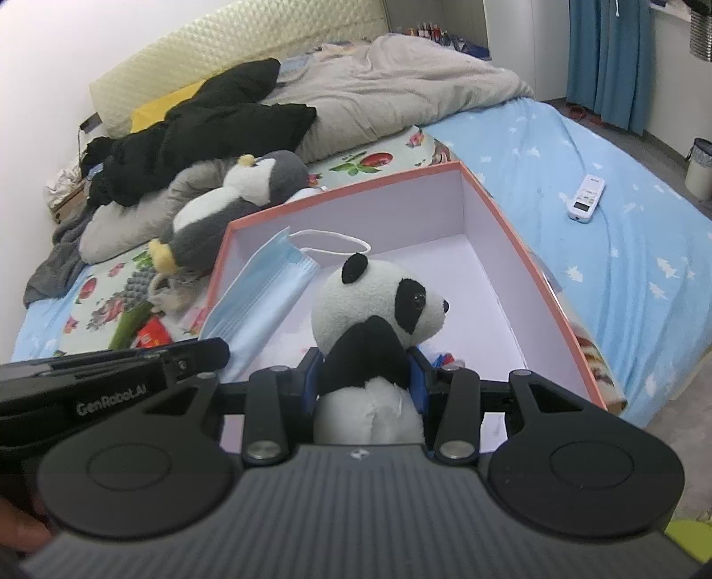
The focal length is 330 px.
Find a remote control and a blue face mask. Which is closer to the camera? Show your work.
Remote control: at (584, 201), depth ≈ 43.5 cm
Blue face mask: at (280, 270), depth ≈ 22.4 cm
Comparison: 22.4 < 43.5
Closer: blue face mask
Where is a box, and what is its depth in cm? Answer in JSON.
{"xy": [431, 220], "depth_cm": 43.7}
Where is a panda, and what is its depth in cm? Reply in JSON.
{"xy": [372, 310], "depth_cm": 12.3}
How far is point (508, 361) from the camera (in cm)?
31.6
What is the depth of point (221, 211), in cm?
49.0
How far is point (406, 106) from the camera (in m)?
0.707
